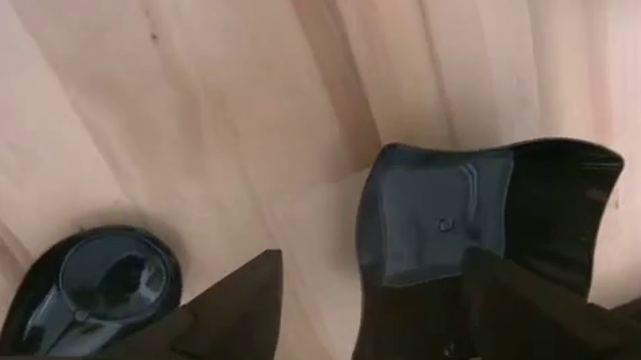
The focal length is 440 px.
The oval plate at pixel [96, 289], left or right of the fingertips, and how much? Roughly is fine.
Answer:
Left 10 centimeters.
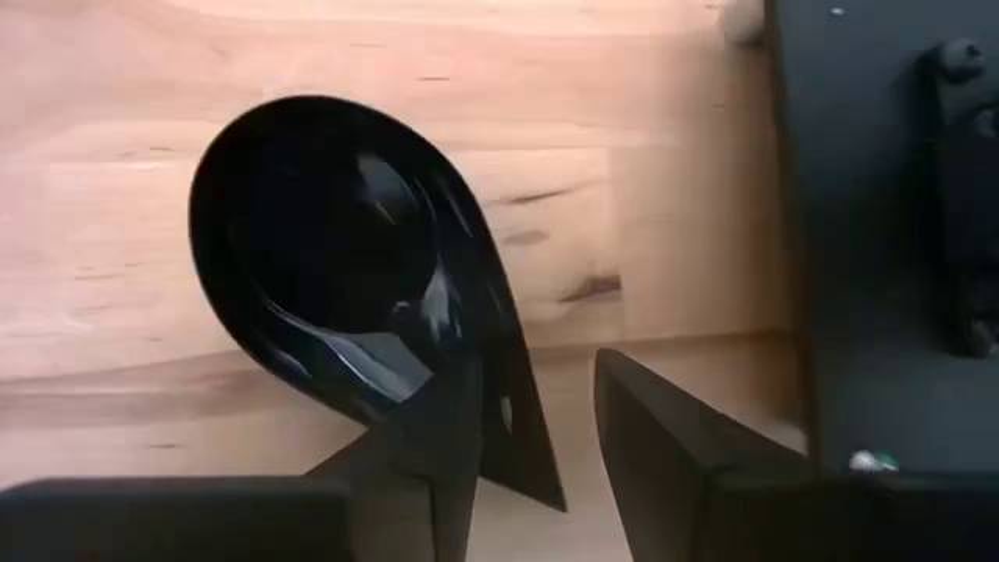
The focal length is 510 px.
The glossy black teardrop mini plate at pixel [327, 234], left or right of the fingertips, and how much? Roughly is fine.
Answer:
Left 5 centimeters.
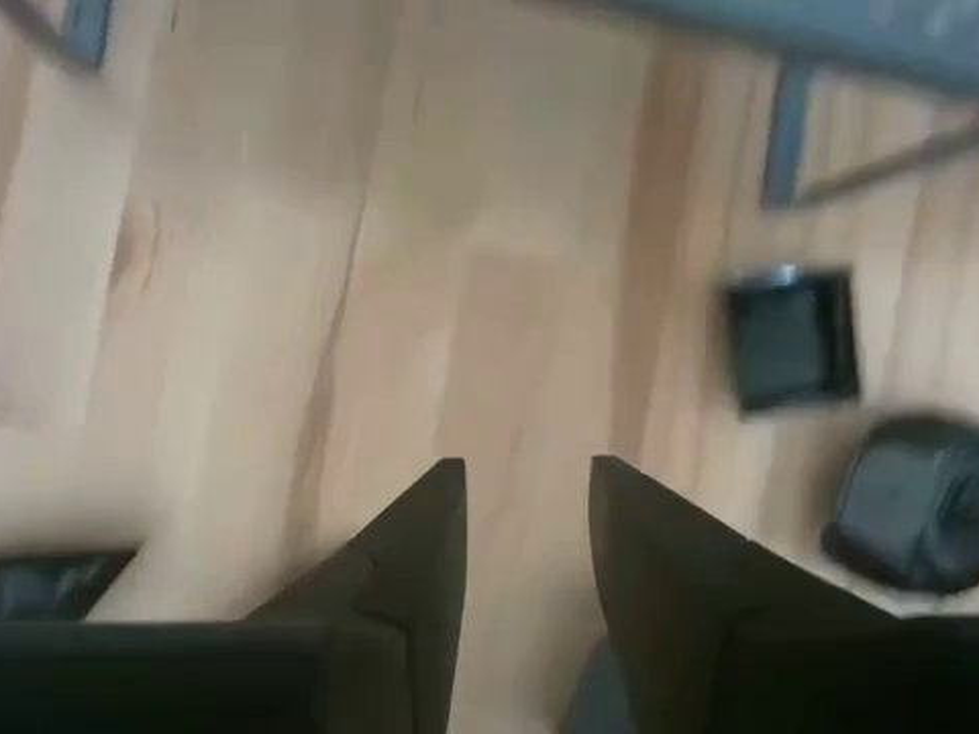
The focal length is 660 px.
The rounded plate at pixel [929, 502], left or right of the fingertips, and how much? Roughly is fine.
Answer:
Right 19 centimeters.
